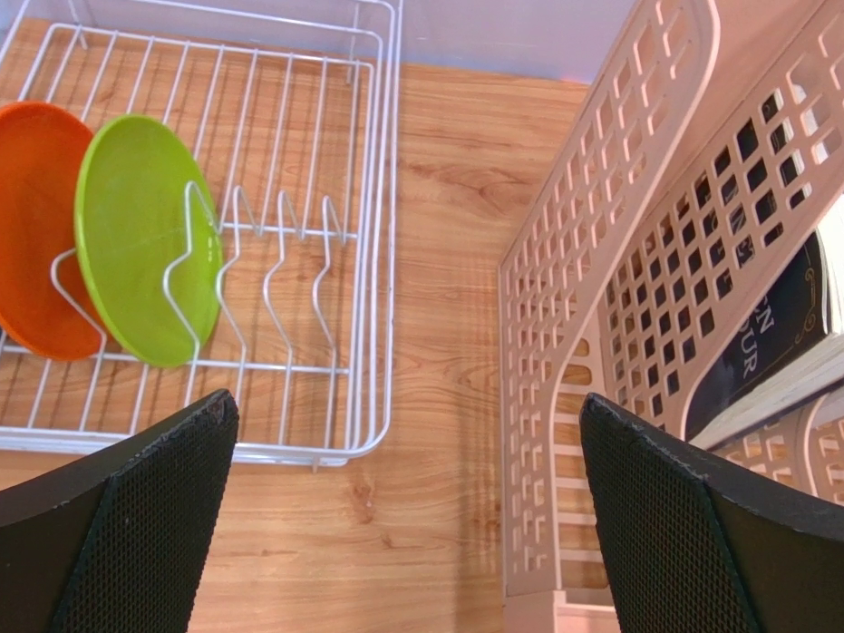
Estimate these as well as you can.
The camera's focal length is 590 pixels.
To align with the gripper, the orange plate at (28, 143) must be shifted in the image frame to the right.
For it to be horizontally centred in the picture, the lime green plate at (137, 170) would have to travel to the right.
